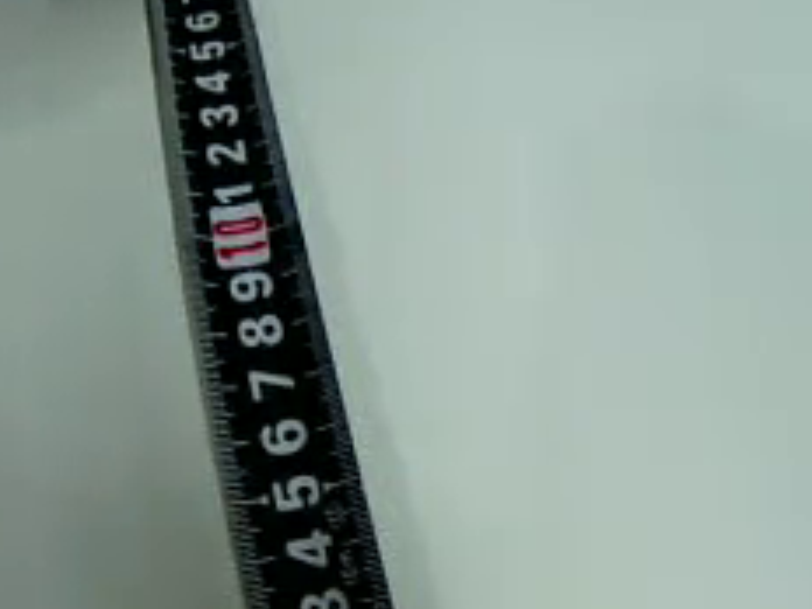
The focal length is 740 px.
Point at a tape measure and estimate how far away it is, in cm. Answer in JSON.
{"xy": [309, 561], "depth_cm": 11.7}
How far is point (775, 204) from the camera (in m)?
0.146
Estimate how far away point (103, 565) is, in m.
0.137
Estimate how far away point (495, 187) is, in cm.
15.0
